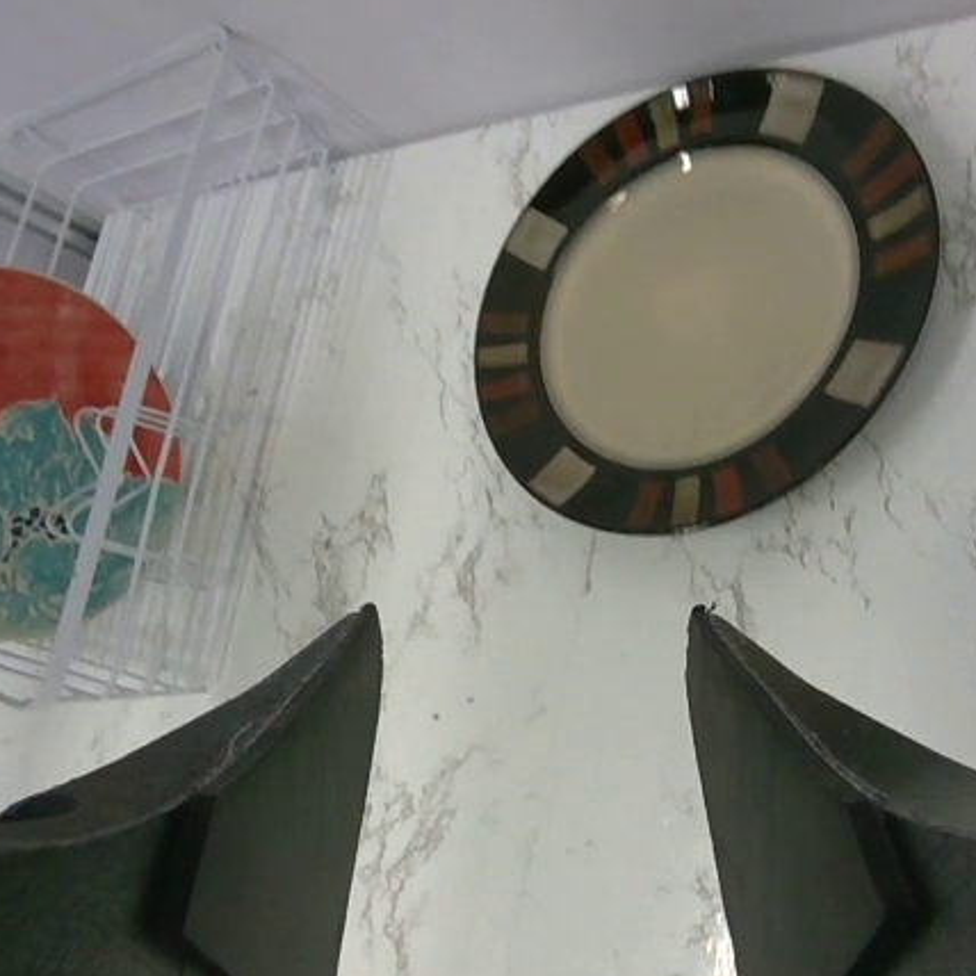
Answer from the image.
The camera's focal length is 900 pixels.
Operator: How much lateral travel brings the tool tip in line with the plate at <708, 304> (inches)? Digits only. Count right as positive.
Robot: 3.1
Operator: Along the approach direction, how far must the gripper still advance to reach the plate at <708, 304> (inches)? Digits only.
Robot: 10.1
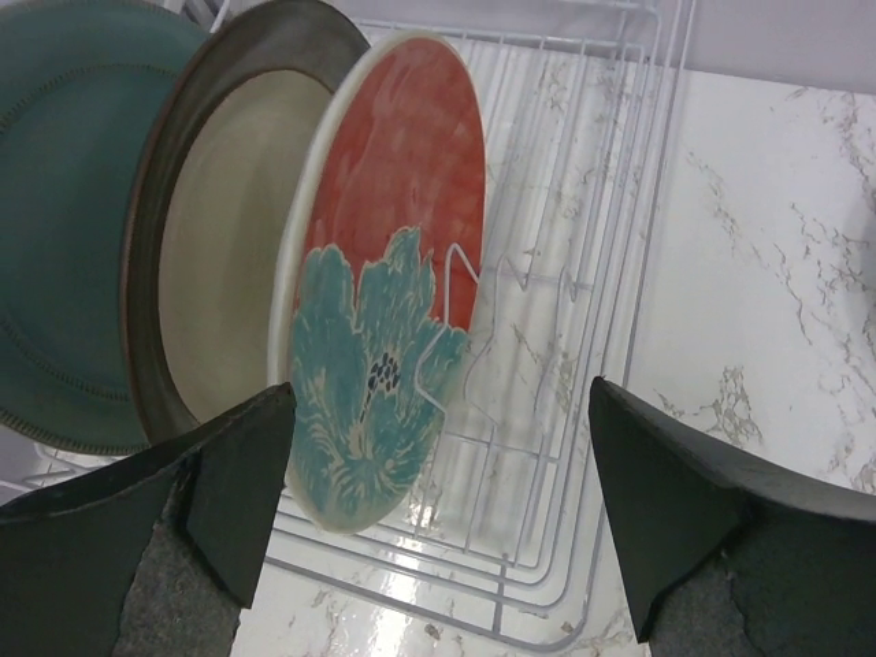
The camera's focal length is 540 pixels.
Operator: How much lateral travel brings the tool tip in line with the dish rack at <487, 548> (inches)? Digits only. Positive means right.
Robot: 1.1
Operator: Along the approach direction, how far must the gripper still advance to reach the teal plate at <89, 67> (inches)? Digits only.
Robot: 6.2
